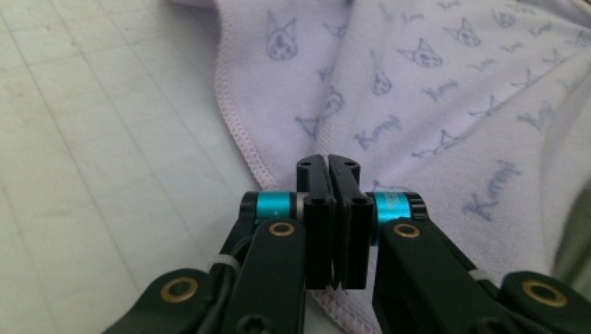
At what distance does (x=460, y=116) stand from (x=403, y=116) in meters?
0.038

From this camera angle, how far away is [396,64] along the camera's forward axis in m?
0.181

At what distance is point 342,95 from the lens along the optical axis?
14.3cm

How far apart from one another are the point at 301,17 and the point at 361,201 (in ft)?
0.425

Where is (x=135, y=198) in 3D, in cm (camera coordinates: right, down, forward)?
(-5.5, 1.1, 10.4)

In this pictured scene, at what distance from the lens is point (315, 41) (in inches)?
6.56

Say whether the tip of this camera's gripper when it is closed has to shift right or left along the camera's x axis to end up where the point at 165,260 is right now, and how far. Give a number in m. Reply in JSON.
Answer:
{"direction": "left", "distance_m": 0.052}

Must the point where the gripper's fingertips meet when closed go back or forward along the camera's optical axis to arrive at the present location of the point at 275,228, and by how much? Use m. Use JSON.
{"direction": "back", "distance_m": 0.041}

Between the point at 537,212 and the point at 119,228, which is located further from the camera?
the point at 537,212

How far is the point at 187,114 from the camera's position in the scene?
127 millimetres

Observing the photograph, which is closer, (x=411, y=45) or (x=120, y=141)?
(x=120, y=141)

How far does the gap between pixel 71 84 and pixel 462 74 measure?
0.695ft

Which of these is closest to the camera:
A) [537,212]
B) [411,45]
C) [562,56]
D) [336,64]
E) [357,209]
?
[357,209]

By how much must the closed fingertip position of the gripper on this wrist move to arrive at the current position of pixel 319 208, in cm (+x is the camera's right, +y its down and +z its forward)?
(-0.4, 0.4, -3.6)

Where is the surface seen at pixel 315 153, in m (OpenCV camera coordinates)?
(0.008, -0.005, 0.119)

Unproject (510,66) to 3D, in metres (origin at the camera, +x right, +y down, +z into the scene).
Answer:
(0.152, -0.070, 0.211)

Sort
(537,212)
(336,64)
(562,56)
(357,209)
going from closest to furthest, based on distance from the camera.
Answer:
(357,209) → (537,212) → (336,64) → (562,56)

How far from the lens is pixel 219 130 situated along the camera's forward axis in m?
0.127

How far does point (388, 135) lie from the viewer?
0.143 metres

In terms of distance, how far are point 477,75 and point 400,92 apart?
0.222 ft

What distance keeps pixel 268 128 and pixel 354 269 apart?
6.5cm

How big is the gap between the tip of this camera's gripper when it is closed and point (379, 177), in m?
0.026

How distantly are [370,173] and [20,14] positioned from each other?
171mm

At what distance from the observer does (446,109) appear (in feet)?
0.558

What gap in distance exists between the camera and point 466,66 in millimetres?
198

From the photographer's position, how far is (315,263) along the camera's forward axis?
3.12 inches
